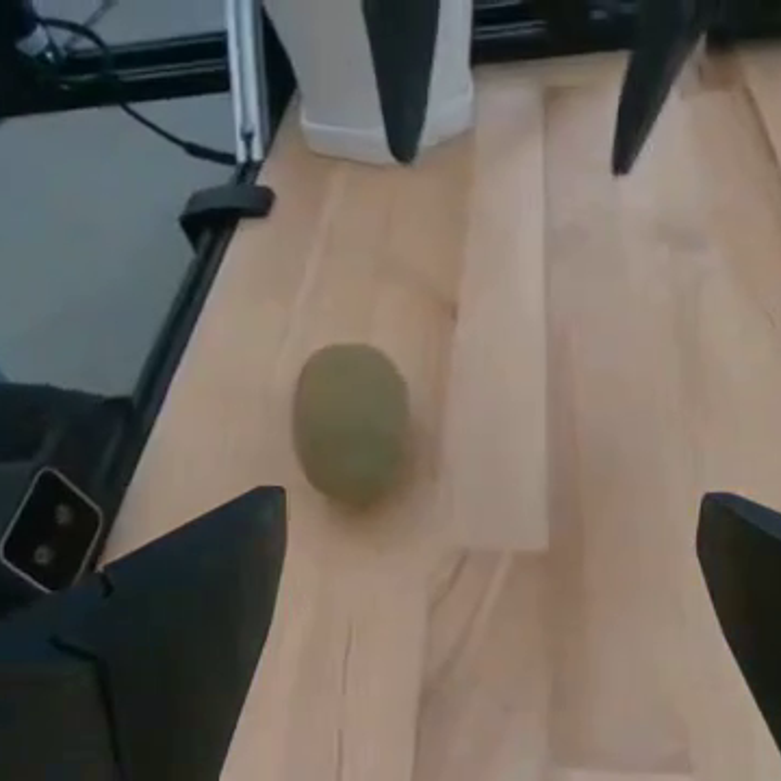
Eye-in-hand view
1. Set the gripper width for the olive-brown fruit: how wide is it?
Approximately 4.7 centimeters
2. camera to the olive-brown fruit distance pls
Approximately 28.2 centimeters
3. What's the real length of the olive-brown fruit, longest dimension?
Approximately 6.7 centimeters
